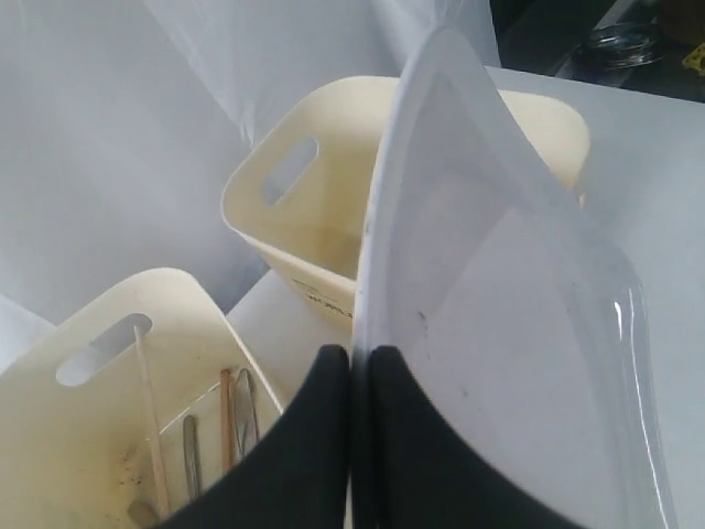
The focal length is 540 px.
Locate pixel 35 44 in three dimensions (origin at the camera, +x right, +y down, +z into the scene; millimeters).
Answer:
(-221, -137, 384)

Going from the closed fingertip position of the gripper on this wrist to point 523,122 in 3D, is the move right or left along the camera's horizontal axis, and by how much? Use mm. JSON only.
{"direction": "right", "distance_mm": 126}

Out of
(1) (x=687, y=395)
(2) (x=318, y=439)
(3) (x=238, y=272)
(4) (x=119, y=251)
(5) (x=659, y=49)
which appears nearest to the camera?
(2) (x=318, y=439)

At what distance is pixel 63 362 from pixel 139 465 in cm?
12.4

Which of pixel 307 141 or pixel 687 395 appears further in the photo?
pixel 307 141

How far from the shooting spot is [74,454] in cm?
41.2

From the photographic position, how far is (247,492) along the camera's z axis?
0.066 metres

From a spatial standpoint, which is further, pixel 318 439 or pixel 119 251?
pixel 119 251

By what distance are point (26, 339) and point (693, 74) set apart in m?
1.312

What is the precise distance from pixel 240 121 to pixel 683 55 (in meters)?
1.109

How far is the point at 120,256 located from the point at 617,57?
47.32 inches

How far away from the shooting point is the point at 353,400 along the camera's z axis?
0.335ft

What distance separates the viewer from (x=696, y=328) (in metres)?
0.397

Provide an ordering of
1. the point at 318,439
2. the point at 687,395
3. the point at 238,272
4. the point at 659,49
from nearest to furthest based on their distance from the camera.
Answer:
the point at 318,439
the point at 687,395
the point at 238,272
the point at 659,49

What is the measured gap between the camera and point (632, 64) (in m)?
1.248

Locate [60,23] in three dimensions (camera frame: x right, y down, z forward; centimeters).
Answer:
(-20.7, -15.4, 39.0)

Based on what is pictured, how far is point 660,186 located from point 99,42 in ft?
1.583

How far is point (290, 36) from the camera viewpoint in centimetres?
54.9

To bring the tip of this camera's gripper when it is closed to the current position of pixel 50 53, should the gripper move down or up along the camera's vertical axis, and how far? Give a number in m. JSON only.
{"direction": "up", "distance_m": 0.165}

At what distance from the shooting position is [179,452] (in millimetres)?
453

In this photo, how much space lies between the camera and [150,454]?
460 mm

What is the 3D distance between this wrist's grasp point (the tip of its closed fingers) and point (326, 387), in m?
0.026

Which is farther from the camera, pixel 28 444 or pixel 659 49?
pixel 659 49

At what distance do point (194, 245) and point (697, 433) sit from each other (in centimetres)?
44.4

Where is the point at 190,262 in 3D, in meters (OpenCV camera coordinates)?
(-0.163, 0.023, 0.550)

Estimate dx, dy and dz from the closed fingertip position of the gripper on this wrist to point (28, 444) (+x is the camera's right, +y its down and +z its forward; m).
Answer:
(-0.223, 0.108, 0.255)

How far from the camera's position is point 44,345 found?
380 millimetres
